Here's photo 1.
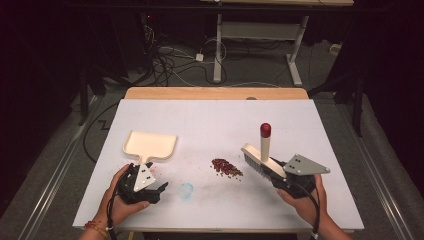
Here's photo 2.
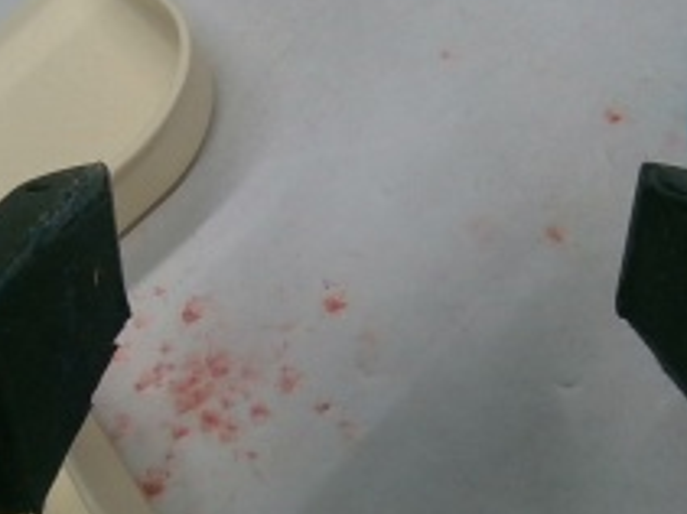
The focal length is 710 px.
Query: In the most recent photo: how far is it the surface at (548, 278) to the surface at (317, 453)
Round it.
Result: about 5 centimetres
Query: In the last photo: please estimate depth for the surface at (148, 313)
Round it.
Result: about 16 centimetres
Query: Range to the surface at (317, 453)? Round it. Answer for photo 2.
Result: about 13 centimetres
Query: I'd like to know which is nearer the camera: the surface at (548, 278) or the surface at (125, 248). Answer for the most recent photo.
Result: the surface at (548, 278)
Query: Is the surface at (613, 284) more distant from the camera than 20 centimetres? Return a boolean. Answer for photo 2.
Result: false
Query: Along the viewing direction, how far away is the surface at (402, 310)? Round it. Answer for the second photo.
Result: about 14 centimetres
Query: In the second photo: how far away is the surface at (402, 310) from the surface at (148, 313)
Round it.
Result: about 6 centimetres
